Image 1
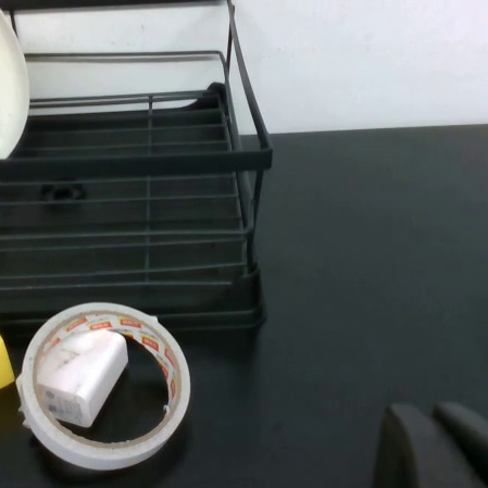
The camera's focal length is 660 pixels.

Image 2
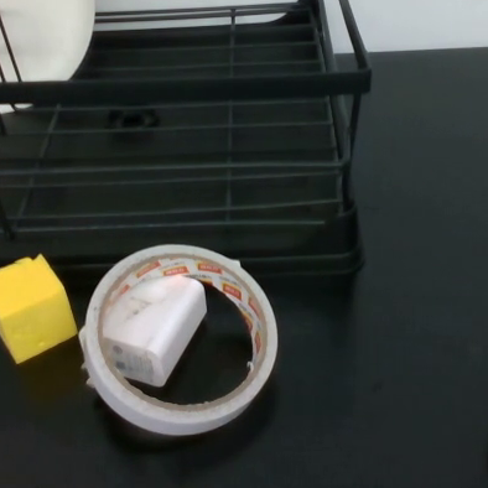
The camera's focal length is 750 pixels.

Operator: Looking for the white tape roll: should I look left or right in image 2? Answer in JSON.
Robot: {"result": "left"}
